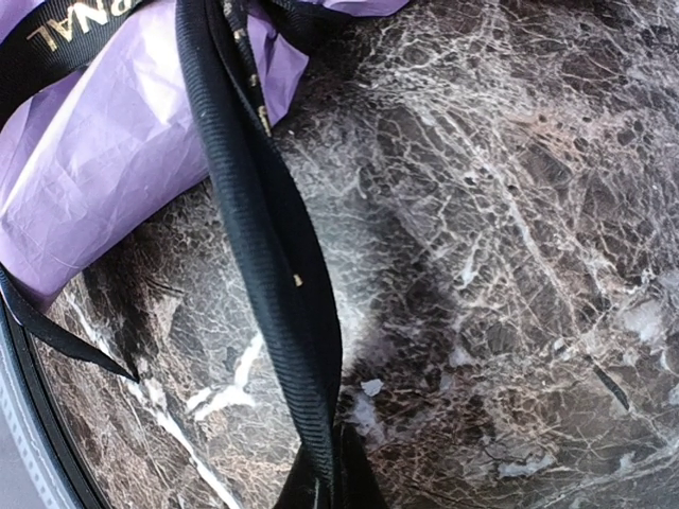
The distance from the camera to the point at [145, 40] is 6.8 cm.
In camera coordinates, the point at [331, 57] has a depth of 10.0 cm.
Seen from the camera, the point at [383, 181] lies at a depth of 9.4 cm.
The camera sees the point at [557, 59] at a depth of 7.6 cm.
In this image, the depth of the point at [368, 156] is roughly 9.6 cm.
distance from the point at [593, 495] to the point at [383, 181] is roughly 10.9 cm
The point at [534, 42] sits 7.8 cm from the camera.
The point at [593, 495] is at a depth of 6.8 cm.
